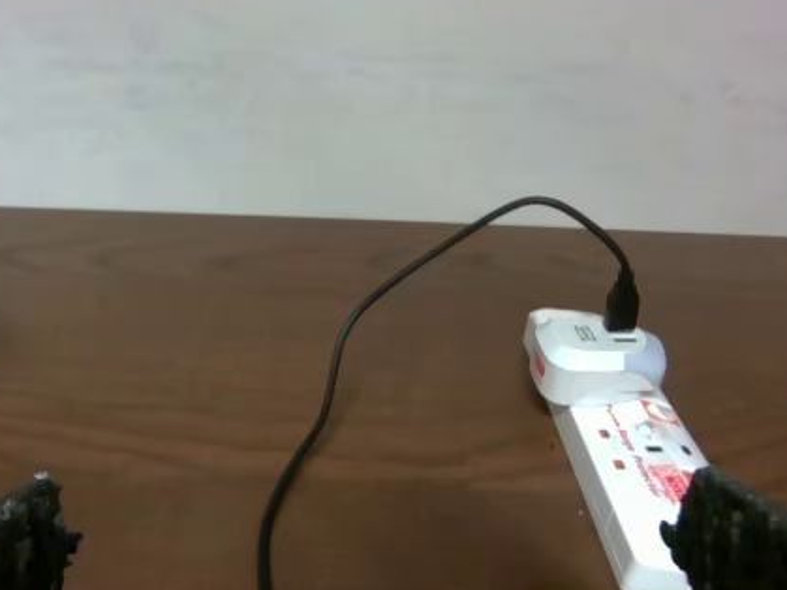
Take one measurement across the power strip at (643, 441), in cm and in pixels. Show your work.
Physical span: about 6.2 cm
Edges: (575, 470), (682, 425)
Span in the image = sqrt((682 - 575)^2 + (470 - 425)^2) = 116 px
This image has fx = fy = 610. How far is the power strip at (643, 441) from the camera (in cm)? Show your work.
Distance from the camera = focal length * physical span / span in the image = 610 * 6.2 / 116 = 32.6 cm
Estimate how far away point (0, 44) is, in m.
0.525
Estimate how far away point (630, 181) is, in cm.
59.0
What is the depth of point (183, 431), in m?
0.346
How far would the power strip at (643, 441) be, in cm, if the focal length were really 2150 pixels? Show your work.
Distance from the camera = focal length * physical span / span in the image = 2150 * 6.2 / 116 = 114.9 cm
